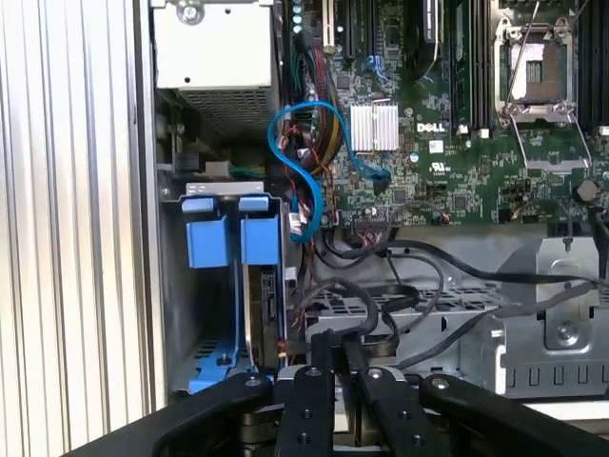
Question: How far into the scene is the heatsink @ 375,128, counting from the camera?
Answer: around 34 cm

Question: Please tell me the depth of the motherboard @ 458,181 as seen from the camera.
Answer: around 36 cm

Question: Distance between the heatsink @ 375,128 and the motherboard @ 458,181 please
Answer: around 10 cm

